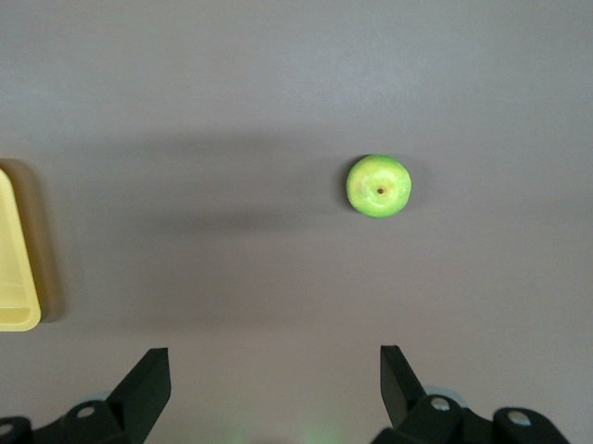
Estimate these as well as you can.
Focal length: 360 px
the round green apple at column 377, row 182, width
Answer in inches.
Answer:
3.1 inches
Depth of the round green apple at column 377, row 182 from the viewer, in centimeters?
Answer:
44.7 centimeters
